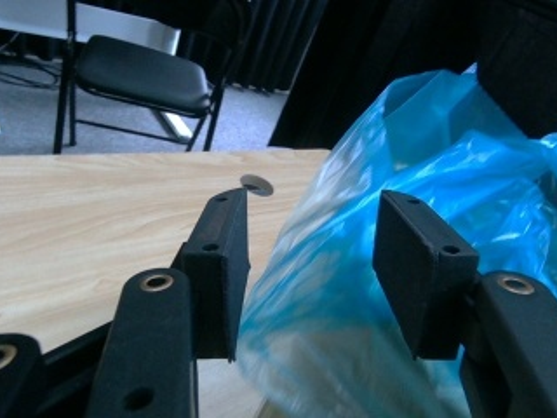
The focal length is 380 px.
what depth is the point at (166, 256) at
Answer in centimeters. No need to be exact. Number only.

37

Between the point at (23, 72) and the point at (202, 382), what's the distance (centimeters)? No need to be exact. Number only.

193

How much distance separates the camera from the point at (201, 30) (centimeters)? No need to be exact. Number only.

100

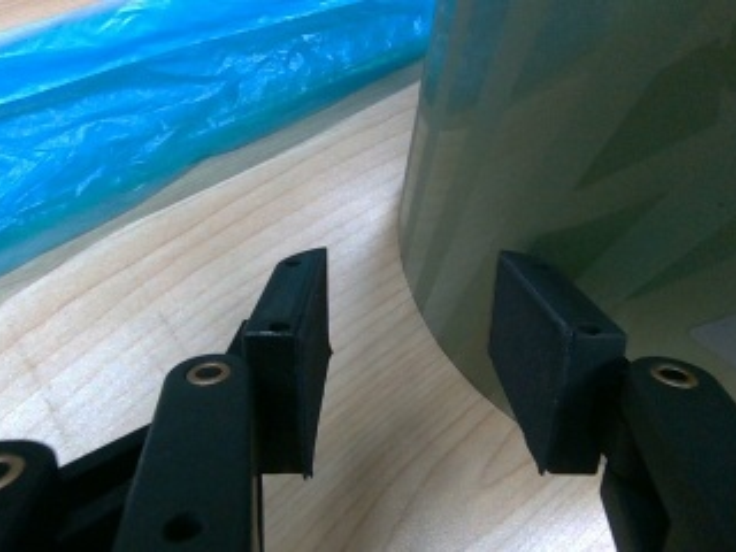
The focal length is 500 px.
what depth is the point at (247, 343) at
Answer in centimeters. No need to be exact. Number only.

7

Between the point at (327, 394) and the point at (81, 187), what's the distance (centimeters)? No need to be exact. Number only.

11

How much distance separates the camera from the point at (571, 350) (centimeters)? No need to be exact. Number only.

7

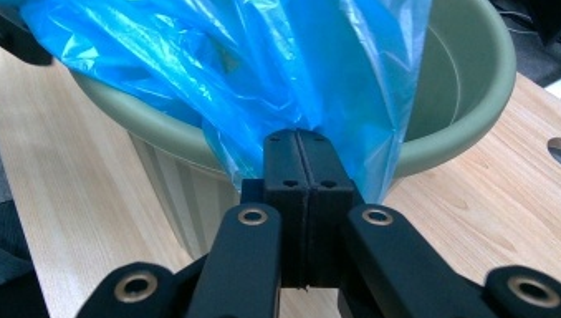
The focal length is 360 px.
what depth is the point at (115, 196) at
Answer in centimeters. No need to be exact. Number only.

31

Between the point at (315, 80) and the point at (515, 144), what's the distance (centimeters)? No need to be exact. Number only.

40

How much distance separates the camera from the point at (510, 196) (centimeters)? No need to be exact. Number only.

37

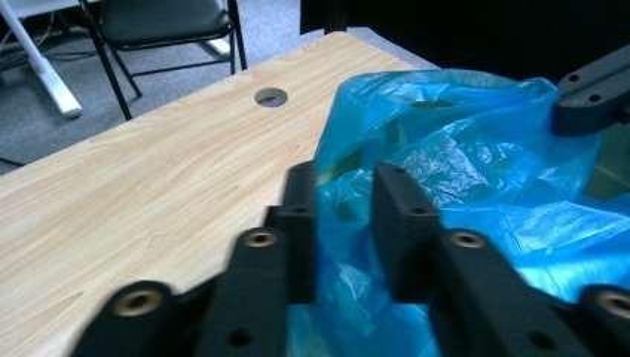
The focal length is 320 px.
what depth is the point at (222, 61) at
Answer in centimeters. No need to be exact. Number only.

150

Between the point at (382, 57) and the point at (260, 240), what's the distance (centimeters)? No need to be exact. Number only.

58

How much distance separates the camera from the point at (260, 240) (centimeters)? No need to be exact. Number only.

7

